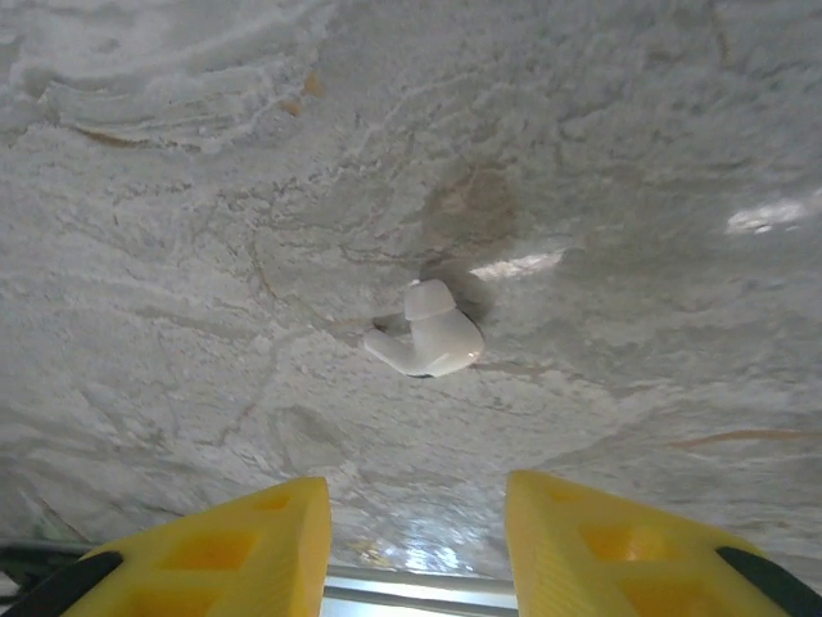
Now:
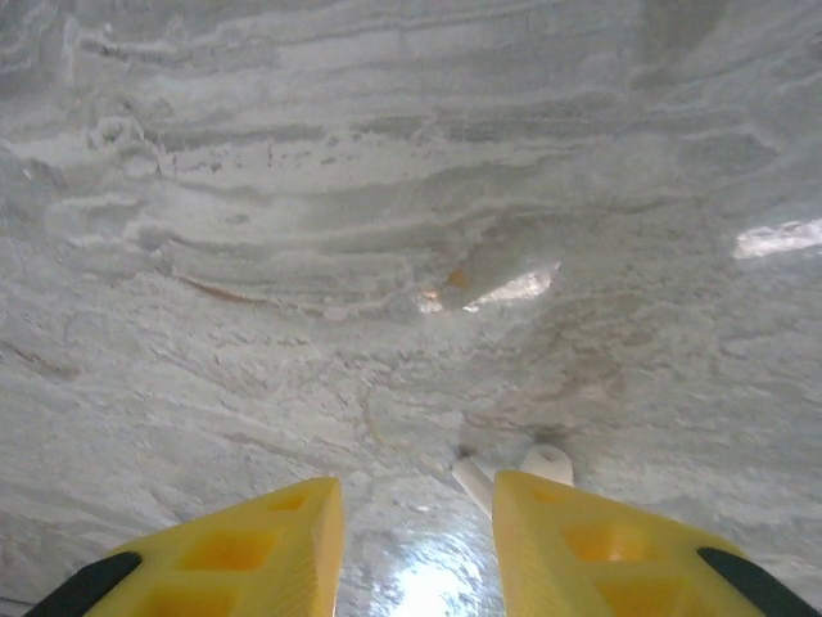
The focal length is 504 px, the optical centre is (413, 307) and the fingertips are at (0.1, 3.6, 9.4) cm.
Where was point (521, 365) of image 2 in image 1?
[384, 181]
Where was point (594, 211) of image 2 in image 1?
out of view
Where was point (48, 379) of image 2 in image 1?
out of view
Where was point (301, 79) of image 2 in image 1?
out of view
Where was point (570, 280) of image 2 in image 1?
[412, 70]
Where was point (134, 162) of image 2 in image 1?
out of view
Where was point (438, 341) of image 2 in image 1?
[306, 164]
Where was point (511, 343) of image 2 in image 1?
[371, 156]
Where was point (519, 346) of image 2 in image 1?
[379, 158]
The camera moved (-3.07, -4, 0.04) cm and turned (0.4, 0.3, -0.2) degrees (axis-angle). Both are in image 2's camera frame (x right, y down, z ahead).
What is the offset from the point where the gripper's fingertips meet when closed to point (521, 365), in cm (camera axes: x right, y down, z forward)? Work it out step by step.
Match in image 1: (384, 181)
Lens distortion: small
With the camera's turn undone = (384, 181) rotated by (-0.4, -0.3, 0.2) degrees = (382, 185)
Shift in y = 185 - 365 = -180 px
Pixels from centre = 185 - 307 = -122 px
Depth = (focal length * move down - pixels from centre * move ahead) / shift = (504 * (-4) - (-122) * 0.04) / (-180) = (-2016 - (-4.88)) / (-180) = -2011.12 / (-180) = 11.2 cm
Right of the camera = (x - centre x) * depth / focal length = (521 - 413) * 11.2 / 504 = 2.4 cm
Down from the camera = (y - centre y) * depth / focal length = (365 - 307) * 11.2 / 504 = 1.3 cm
Offset = (right, down, depth) - fingertips = (2.4, 1.3, 11.2) - (0.1, 3.6, 9.4) = (2.3, -2.3, 1.8) cm
Would the fingertips close on that exact spot? no
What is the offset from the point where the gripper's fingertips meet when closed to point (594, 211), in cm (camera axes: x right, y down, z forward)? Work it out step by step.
Match in image 1: out of view, so can't triangulate
Estimated depth ≈ 8.8 cm
Right of the camera = (x - centre x) * depth / focal length = (594 - 413) * 8.8 / 504 = 3.2 cm
Down from the camera = (y - centre y) * depth / focal length = (211 - 307) * 8.8 / 504 = -1.7 cm
Offset = (right, down, depth) - fingertips = (3.2, -1.7, 8.8) - (0.1, 3.6, 9.4) = (3.1, -5.3, -0.6) cm
Would the fingertips close on that exact spot? no
